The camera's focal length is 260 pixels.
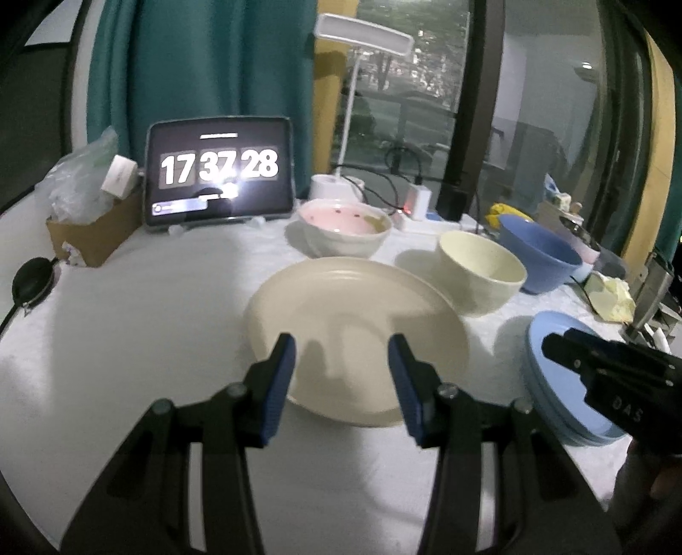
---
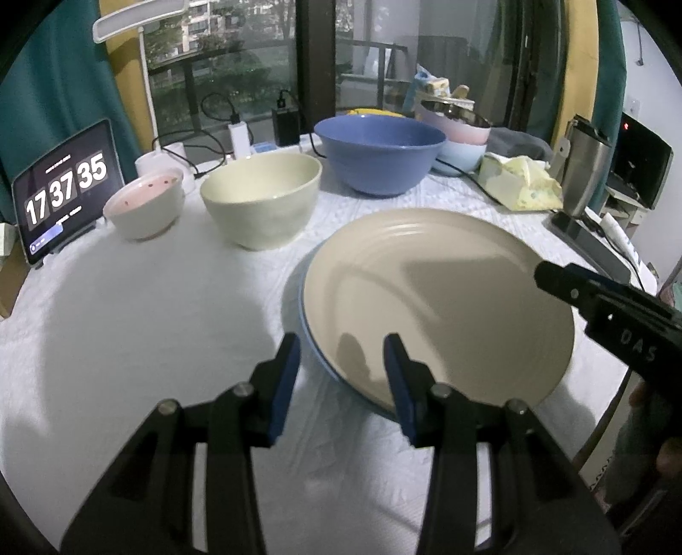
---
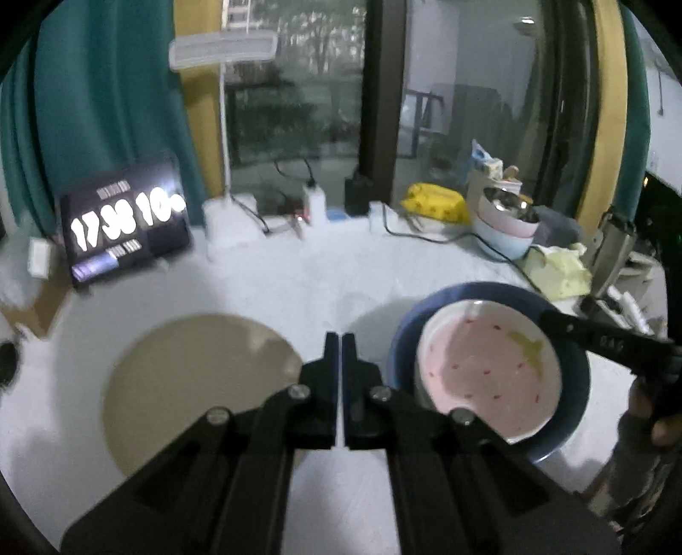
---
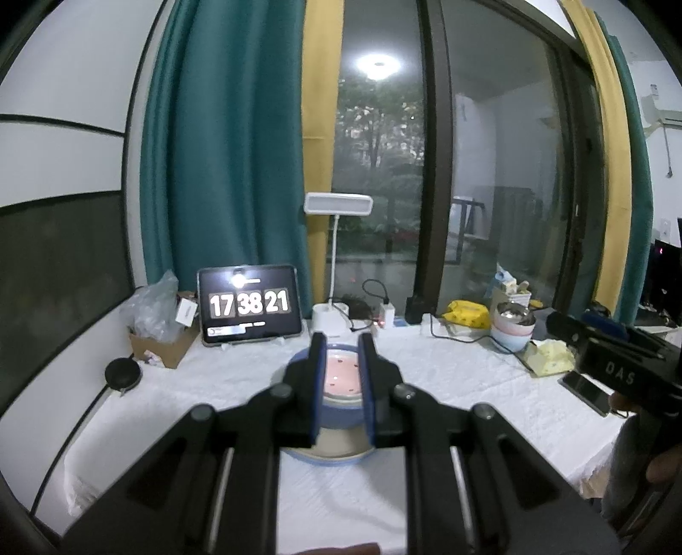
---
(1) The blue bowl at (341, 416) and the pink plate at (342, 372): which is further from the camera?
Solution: The pink plate
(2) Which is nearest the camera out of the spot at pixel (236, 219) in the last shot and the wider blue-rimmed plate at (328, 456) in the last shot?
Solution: The wider blue-rimmed plate at (328, 456) in the last shot
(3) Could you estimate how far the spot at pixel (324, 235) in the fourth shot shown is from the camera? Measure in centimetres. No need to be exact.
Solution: 63 cm
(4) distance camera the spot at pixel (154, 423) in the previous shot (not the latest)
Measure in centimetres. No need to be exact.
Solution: 16 cm
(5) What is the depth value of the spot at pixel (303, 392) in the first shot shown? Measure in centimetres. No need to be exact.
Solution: 18 cm
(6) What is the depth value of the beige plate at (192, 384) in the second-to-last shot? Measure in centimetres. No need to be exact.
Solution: 21 cm
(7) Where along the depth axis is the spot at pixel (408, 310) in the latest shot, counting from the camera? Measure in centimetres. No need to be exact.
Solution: 68 cm
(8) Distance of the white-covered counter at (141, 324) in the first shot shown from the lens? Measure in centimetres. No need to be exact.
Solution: 20 cm
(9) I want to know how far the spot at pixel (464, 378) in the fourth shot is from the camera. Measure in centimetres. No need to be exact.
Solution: 48 cm
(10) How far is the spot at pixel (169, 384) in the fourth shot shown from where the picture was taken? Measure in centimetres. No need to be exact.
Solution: 40 cm
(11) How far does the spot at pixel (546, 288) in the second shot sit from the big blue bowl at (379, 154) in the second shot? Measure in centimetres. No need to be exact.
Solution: 20 cm
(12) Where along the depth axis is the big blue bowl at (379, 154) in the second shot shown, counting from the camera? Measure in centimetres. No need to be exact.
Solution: 24 cm
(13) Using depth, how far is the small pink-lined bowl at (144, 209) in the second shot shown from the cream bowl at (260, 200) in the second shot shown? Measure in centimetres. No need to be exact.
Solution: 16 cm
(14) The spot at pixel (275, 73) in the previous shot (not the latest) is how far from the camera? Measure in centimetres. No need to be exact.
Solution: 42 cm
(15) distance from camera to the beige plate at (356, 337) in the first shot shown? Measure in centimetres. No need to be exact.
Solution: 23 cm
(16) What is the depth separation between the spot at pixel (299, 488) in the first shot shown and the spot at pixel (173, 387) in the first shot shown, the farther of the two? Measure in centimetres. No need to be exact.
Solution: 4 cm
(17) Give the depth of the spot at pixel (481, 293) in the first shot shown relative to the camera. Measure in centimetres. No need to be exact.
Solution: 24 cm
